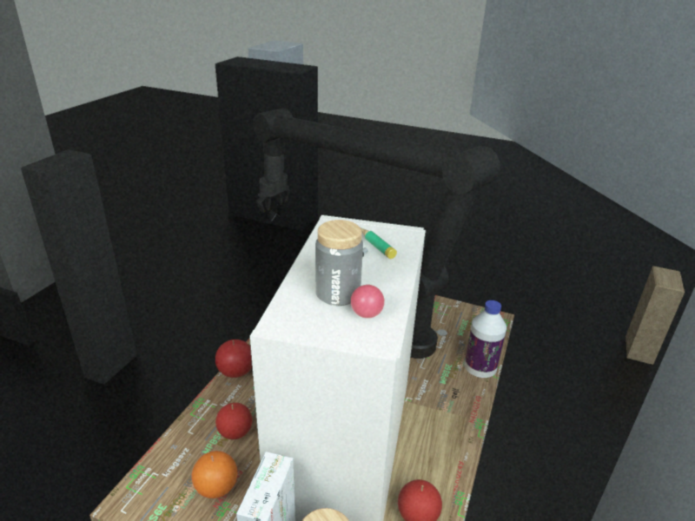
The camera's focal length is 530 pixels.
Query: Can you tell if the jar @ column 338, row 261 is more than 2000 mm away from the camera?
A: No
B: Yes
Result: A
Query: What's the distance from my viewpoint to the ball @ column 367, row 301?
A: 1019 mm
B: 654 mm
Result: B
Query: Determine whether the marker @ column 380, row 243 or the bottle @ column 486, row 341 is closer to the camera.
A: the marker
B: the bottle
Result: A
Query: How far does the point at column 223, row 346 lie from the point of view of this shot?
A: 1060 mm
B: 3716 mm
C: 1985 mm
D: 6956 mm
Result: A
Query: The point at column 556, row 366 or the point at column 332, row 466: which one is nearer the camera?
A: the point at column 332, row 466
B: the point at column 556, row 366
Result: A
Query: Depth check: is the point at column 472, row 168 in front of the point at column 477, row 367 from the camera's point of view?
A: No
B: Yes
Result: B
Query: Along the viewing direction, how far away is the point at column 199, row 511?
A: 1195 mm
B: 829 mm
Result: B
